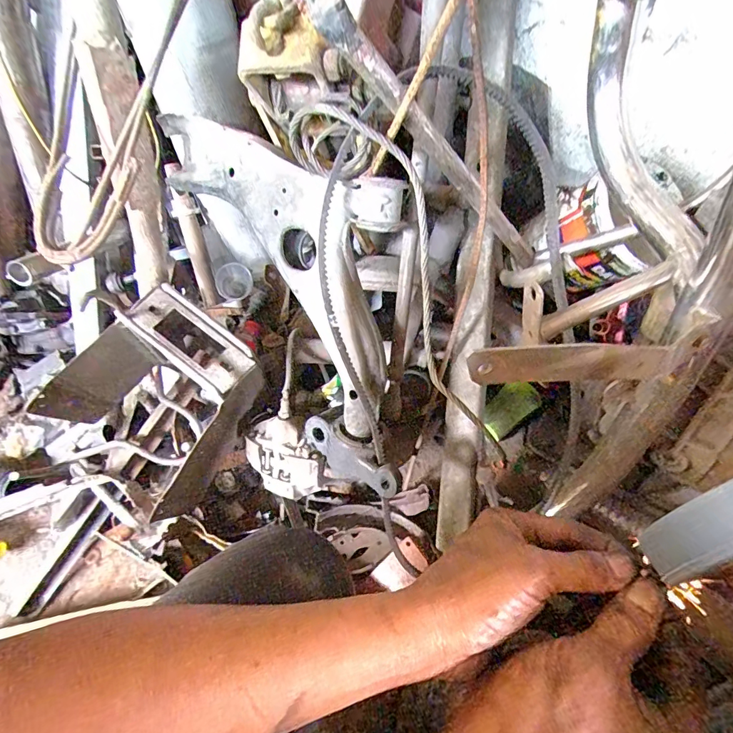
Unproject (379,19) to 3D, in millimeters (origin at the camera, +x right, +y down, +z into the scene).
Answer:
(18, -460, 570)

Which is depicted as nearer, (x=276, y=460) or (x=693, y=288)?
(x=693, y=288)

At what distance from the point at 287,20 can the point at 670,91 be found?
0.581m

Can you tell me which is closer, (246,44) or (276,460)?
(246,44)

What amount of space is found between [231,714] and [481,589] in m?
0.146

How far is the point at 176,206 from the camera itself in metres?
0.799

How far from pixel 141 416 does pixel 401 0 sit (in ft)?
2.555

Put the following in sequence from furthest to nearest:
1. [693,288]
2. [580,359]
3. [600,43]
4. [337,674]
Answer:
[600,43] → [693,288] → [580,359] → [337,674]

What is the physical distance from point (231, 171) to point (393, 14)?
12.27 inches

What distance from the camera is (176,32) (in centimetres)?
54.7

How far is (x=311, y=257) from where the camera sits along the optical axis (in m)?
0.556

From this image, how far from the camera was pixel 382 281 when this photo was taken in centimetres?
71.5

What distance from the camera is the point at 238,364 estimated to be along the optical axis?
628mm

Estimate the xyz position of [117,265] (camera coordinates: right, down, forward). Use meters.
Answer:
(-0.516, -0.209, 0.891)

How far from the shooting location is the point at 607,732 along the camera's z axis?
19.3cm

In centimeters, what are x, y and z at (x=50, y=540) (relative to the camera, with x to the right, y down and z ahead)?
(-56.0, 30.8, 76.3)

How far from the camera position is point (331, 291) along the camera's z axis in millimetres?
475

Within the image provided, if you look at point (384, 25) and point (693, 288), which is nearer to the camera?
point (693, 288)

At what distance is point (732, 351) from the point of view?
462mm

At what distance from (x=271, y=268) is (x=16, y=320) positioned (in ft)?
1.810

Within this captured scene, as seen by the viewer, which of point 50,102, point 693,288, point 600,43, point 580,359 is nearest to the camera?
point 580,359

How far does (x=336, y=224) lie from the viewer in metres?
0.473

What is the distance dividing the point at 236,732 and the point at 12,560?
2.595 ft
